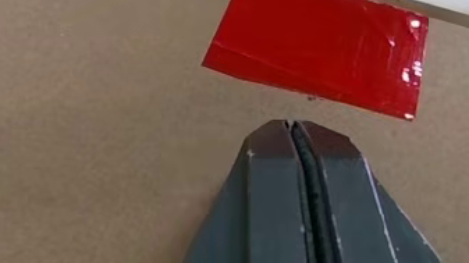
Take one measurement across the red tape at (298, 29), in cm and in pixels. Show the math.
Physical span ~ 4.5 cm
Edge pixels: (226, 11), (423, 61)
Span in pixels = sqrt((423 - 226)**2 + (61 - 11)**2) = 203 px
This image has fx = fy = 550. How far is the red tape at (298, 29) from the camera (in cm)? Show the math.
Distance = focal length * physical span / span in pixels = 550 * 4.5 / 203 = 12.2 cm
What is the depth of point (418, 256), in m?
0.06
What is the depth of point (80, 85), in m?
0.11
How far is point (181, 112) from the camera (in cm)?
10.7
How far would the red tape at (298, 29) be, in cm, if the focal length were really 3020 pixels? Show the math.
Distance = focal length * physical span / span in pixels = 3020 * 4.5 / 203 = 66.9 cm
